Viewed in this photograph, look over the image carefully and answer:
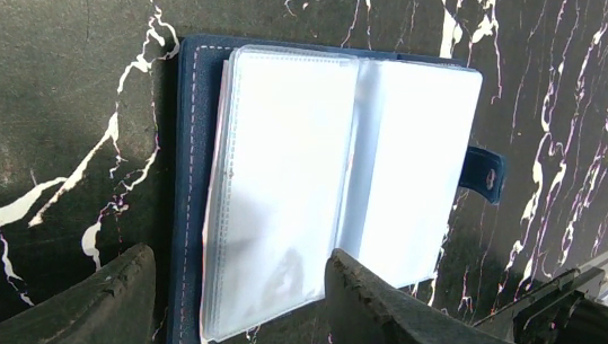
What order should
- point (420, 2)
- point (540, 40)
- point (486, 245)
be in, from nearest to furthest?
1. point (420, 2)
2. point (540, 40)
3. point (486, 245)

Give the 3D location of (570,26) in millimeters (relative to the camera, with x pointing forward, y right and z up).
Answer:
(329, 165, 90)

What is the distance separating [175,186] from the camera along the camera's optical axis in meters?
0.14

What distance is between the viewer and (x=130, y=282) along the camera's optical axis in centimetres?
11.0

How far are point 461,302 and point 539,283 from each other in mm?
140

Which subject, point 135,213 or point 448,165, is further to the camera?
point 448,165

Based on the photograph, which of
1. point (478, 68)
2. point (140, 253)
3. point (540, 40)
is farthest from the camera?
point (540, 40)

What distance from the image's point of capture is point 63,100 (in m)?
0.12

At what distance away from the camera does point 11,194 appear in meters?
0.11

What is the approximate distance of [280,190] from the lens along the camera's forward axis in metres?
0.16

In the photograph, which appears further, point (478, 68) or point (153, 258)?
point (478, 68)

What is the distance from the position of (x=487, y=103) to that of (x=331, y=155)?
0.14 metres

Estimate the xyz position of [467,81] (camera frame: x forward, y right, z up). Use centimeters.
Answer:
(21.5, 6.8, 3.7)

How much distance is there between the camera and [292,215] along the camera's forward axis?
6.71 inches

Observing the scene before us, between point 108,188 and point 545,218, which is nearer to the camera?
point 108,188

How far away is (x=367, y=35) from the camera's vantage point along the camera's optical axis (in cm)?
19.4

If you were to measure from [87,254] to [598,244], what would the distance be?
1.775ft

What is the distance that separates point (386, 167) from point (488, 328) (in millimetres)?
236

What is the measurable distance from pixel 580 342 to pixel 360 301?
42.9 cm

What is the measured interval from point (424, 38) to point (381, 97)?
0.166ft

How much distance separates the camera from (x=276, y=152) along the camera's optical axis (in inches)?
6.17

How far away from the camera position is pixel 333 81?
6.63 inches

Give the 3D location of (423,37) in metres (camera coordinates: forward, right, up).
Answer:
(0.220, 0.051, 0.058)
